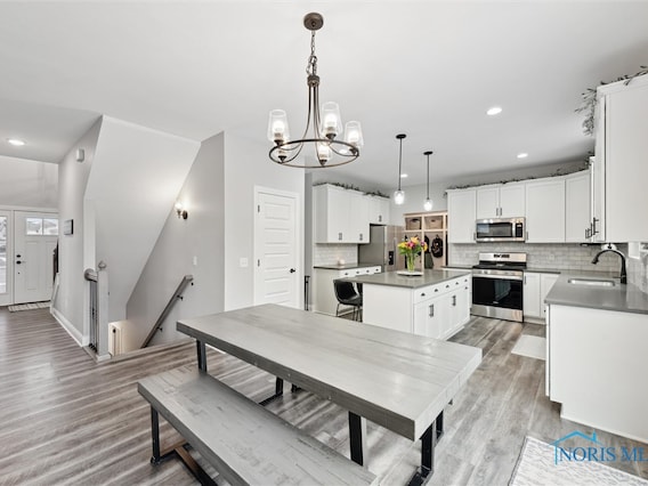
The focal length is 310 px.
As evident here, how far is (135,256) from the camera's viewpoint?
522 centimetres

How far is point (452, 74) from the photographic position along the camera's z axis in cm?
262

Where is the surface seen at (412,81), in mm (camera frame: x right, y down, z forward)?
(768, -1415, 2718)

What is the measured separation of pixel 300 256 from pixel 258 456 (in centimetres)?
360

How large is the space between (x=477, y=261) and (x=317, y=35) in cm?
580

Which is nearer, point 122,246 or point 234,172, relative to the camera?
point 234,172

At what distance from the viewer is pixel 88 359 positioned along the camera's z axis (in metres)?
3.37

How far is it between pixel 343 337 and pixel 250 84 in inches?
90.5

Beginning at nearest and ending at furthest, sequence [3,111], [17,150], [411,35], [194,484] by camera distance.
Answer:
[194,484] → [411,35] → [3,111] → [17,150]

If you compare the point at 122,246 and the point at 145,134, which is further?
the point at 122,246

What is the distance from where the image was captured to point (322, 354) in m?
1.62

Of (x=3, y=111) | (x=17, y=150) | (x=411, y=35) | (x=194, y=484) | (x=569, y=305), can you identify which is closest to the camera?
(x=194, y=484)

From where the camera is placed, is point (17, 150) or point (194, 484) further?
point (17, 150)

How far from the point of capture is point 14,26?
6.25ft

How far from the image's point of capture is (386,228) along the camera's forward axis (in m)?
6.77

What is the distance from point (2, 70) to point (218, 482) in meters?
3.51

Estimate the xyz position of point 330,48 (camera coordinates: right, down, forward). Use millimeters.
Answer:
(40, -1404, 2210)

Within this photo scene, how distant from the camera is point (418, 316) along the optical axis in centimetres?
362

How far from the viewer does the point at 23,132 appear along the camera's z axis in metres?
3.68

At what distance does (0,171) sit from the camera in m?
5.72

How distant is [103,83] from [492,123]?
4123mm

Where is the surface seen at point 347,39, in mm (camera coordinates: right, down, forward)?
(156, -1407, 2122)

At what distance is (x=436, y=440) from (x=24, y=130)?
17.9 ft
